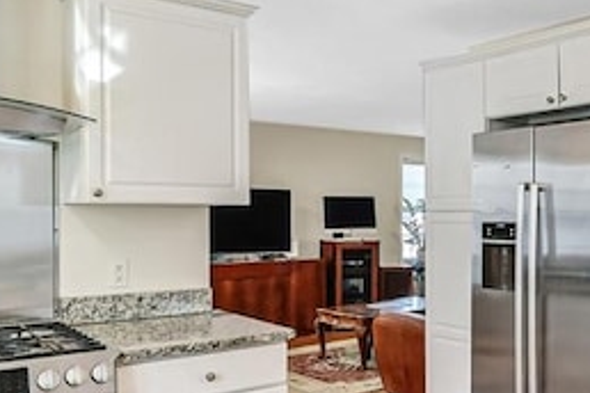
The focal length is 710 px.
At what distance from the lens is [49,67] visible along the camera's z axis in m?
3.01

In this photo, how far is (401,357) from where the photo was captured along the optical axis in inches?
192

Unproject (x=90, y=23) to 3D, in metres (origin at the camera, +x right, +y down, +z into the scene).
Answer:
(-0.70, -0.61, 2.78)

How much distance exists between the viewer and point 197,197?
294cm

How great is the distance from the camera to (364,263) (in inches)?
330

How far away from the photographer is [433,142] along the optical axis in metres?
3.78

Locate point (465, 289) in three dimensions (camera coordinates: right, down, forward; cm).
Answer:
(88, 48, 354)

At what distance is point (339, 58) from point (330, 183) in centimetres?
393

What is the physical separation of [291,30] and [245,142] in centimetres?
149

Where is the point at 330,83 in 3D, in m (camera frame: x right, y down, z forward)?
(0.32, -0.91, 5.84)

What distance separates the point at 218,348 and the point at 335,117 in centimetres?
555

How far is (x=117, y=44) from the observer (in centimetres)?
282

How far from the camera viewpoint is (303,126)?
339 inches

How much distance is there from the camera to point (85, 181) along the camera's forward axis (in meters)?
2.78

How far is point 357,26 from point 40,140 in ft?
6.32

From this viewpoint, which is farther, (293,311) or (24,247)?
(293,311)

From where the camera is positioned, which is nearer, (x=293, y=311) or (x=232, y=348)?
(x=232, y=348)

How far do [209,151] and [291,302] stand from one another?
4.93 metres

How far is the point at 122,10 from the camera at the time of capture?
2.83m

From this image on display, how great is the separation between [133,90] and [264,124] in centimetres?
551
